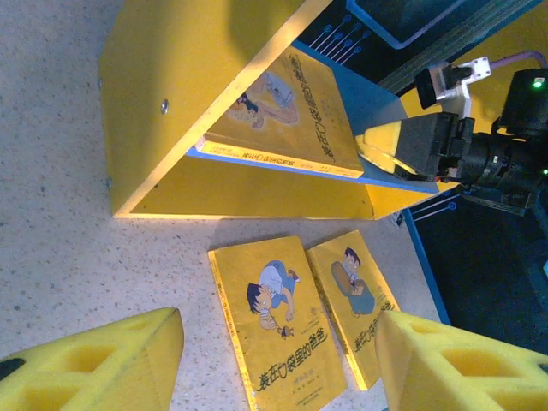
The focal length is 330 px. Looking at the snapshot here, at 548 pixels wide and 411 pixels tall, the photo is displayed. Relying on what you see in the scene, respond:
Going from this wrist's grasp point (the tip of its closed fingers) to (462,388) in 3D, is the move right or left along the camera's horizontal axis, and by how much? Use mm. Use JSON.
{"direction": "right", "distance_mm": 30}

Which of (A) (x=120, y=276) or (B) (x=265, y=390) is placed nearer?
(A) (x=120, y=276)

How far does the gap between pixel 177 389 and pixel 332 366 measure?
8.13 inches

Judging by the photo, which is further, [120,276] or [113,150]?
[113,150]

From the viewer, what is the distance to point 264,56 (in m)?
0.18

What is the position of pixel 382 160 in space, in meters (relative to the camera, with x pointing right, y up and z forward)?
(0.131, 0.054, 0.403)

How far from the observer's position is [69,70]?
36.4 cm

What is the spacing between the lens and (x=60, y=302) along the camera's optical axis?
0.903 ft

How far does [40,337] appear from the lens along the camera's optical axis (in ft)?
0.85

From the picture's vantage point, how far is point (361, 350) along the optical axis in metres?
0.48

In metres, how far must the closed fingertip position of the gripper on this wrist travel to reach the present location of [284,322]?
0.33

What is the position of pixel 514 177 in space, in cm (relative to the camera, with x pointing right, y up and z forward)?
(25.1, 2.9, 34.4)

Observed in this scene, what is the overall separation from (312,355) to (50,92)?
41.8cm

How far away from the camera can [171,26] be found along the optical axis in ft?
0.82

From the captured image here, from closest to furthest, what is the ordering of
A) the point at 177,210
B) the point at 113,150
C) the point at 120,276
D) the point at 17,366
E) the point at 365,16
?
1. the point at 17,366
2. the point at 120,276
3. the point at 113,150
4. the point at 177,210
5. the point at 365,16

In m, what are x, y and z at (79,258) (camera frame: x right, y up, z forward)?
(-0.175, -0.048, 0.298)

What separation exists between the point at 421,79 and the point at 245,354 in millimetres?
362

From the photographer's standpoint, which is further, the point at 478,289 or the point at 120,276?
the point at 478,289

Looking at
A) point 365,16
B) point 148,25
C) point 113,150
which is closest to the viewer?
point 148,25

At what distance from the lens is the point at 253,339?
369 millimetres

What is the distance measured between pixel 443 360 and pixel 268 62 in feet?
0.54

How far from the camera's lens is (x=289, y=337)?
0.40 meters

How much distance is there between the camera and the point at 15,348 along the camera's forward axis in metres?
0.25

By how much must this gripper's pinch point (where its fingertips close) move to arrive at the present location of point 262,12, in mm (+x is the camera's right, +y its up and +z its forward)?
(-7, 136, 81)

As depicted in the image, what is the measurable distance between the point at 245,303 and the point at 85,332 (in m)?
0.32

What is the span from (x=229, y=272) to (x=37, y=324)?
185mm

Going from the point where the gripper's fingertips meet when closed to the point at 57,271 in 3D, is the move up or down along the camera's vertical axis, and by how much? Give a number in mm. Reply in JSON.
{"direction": "down", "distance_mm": 22}
